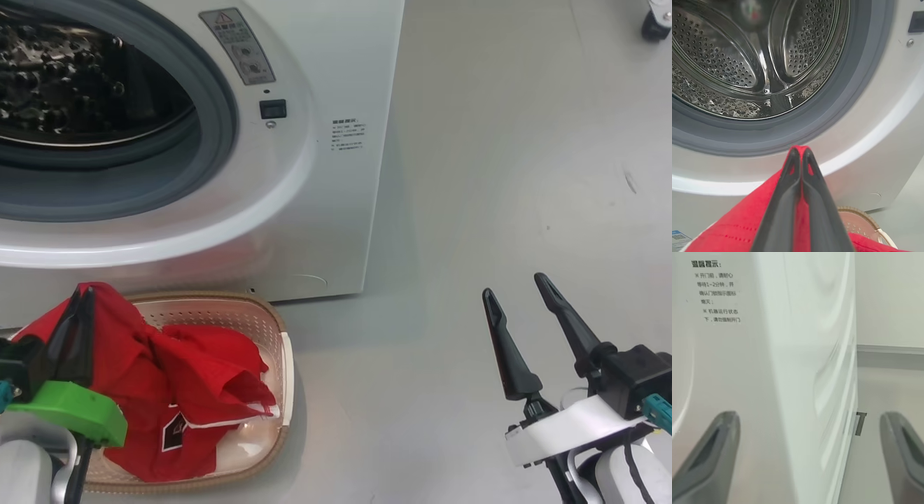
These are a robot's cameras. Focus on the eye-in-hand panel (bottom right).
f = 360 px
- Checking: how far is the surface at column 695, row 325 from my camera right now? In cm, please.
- Roughly 29 centimeters from the viewpoint.
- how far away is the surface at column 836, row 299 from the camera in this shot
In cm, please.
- That's 54 centimeters.
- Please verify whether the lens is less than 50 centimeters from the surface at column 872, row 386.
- no
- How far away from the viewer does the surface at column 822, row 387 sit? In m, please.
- 0.47 meters or so.
